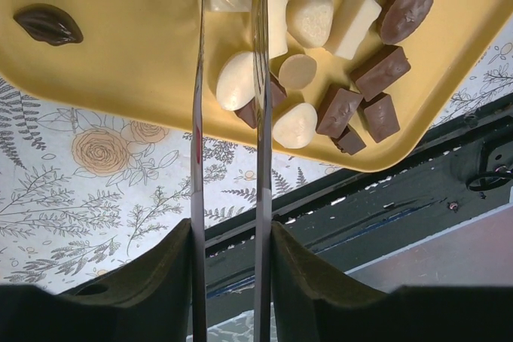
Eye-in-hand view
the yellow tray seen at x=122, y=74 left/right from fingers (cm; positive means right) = -7
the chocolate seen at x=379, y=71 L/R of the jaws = right
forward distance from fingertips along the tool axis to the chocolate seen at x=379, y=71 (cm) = 12
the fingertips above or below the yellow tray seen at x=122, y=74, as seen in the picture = below
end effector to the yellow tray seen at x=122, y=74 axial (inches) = 4
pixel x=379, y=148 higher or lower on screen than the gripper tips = higher
